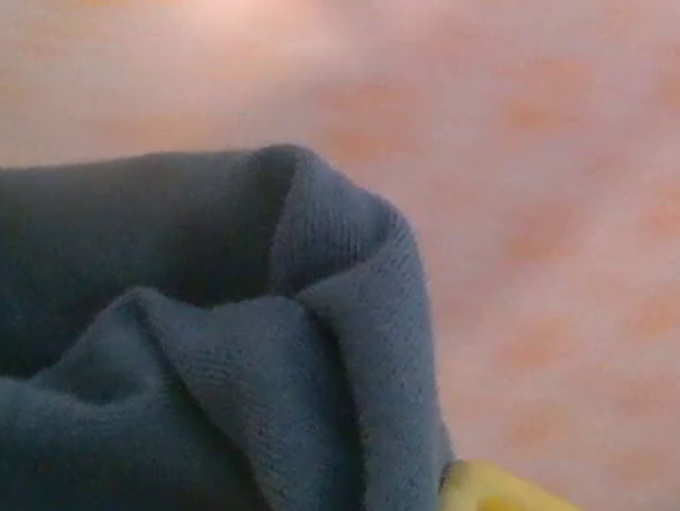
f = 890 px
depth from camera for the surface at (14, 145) 37.1 centimeters or so.
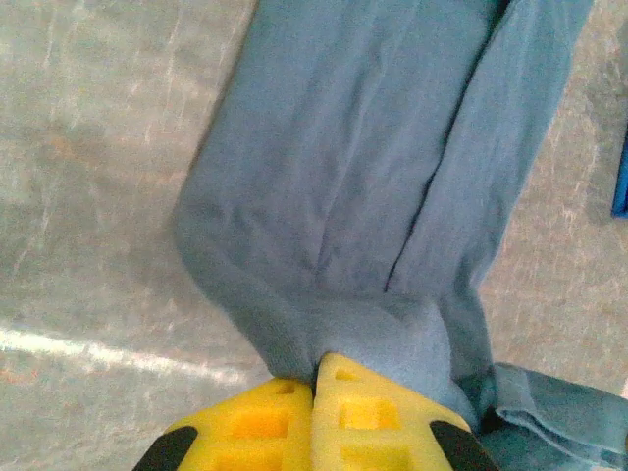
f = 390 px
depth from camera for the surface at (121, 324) 18.6 centimeters or so.
